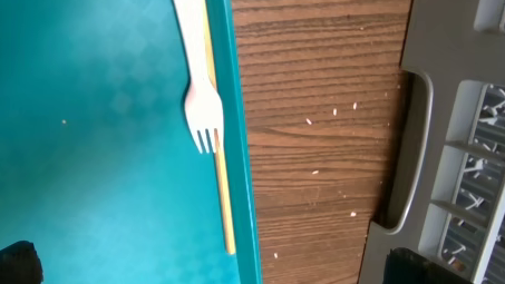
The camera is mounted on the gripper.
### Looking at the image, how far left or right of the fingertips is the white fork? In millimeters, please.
left by 3

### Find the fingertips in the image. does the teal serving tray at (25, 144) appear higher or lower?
Higher.

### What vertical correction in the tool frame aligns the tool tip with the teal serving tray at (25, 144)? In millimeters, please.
down by 35

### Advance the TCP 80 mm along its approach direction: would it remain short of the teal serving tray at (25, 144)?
Yes.

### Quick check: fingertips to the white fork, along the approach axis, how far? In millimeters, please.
160

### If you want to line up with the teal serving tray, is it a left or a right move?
left

